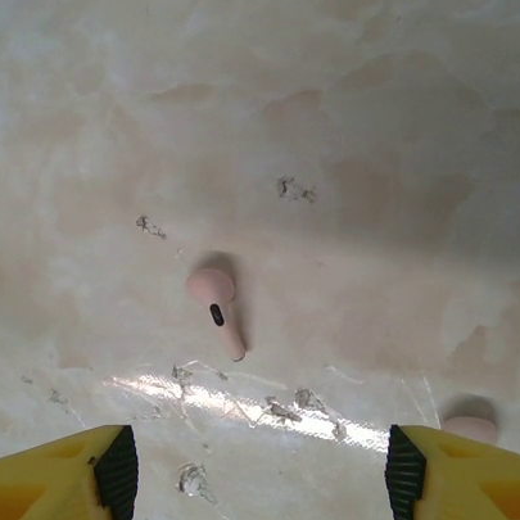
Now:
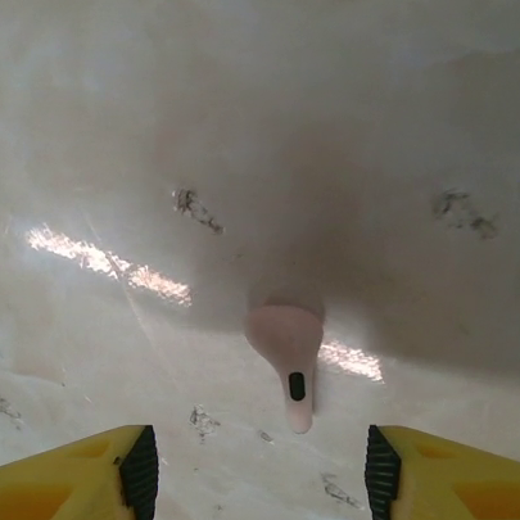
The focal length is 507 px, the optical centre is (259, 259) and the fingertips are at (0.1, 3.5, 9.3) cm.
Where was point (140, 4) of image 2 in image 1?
[102, 121]
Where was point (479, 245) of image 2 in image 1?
[311, 207]
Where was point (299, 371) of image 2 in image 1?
[216, 303]
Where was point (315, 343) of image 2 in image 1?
[230, 291]
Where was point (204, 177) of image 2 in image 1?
[150, 207]
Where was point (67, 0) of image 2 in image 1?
[66, 129]
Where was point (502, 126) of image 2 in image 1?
[299, 135]
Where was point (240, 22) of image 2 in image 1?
[153, 118]
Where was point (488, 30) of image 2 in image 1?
[274, 89]
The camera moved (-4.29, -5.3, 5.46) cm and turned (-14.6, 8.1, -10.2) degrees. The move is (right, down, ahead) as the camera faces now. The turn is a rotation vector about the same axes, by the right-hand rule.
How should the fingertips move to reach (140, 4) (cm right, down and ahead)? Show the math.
Match in image 1: (102, 121)
Lens distortion: small
With the camera's turn undone = (102, 121) rotated by (14.6, -8.1, 10.2) degrees = (39, -84)
Parallax in x = 39 - 140 = -101 px
Pixels from centre = 39 - 259 = -220 px
Depth = (focal length × move right - pixels from centre × move ahead) / parallax = (507 × (-4.29) - (-220) × 5.46) / (-101) = (-2175.03 - (-1201.2)) / (-101) = -973.83 / (-101) = 9.6 cm
Right of the camera = (x - centre x) × depth / focal length = (140 - 259) × 9.6 / 507 = -2.3 cm
Down from the camera = (y - centre y) × depth / focal length = (4 - 259) × 9.6 / 507 = -4.8 cm
Offset = (right, down, depth) - fingertips = (-2.3, -4.8, 9.6) - (0.1, 3.5, 9.3) = (-2.4, -8.3, 0.3) cm
Between the fingers? no
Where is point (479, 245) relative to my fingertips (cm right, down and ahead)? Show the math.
Match in image 1: (311, 207)
Lens distortion: small
With the camera's turn undone = (311, 207) rotated by (14.6, -8.1, 10.2) degrees = (261, 75)
Parallax in x = 261 - 479 = -218 px
Pixels from centre = 261 - 259 = 2 px
Depth = (focal length × move right - pixels from centre × move ahead) / parallax = (507 × (-4.29) - 2 × 5.46) / (-218) = (-2175.03 - 10.92) / (-218) = -2185.95 / (-218) = 10.0 cm
Right of the camera = (x - centre x) × depth / focal length = (479 - 259) × 10.0 / 507 = 4.3 cm
Down from the camera = (y - centre y) × depth / focal length = (245 - 259) × 10.0 / 507 = -0.3 cm
Offset = (right, down, depth) - fingertips = (4.3, -0.3, 10.0) - (0.1, 3.5, 9.3) = (4.2, -3.8, 0.7) cm
Between the fingers? no
